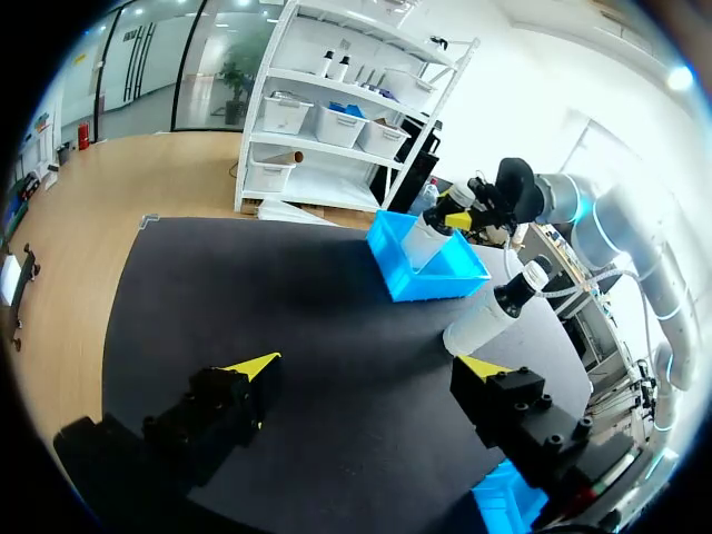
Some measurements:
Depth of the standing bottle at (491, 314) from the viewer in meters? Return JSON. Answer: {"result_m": 0.30}
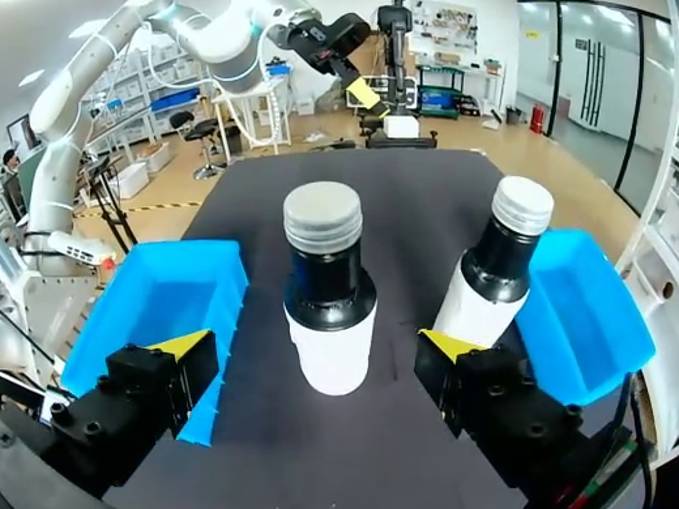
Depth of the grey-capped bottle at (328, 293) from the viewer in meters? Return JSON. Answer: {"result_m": 0.15}
